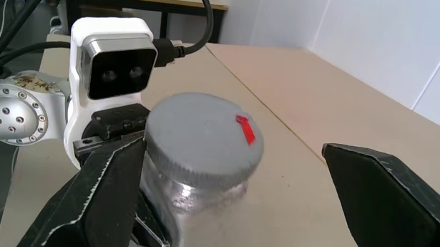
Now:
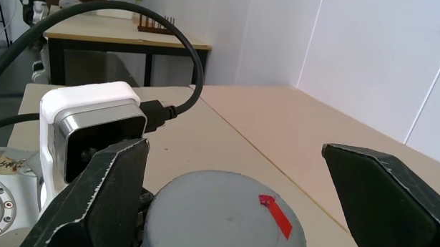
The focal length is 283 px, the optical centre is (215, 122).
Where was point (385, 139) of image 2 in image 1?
[393, 105]
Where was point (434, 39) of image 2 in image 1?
out of view
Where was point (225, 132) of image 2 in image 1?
[235, 87]
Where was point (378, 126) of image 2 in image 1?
[388, 91]
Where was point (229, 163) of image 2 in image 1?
hidden
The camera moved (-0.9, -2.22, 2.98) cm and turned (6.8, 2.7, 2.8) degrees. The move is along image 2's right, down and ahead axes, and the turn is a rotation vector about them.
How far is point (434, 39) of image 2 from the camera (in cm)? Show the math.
In image 1: out of view, so can't triangulate
Depth ≈ 62.1 cm
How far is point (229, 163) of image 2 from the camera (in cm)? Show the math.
In image 1: hidden, so can't triangulate
Depth ≈ 46.4 cm
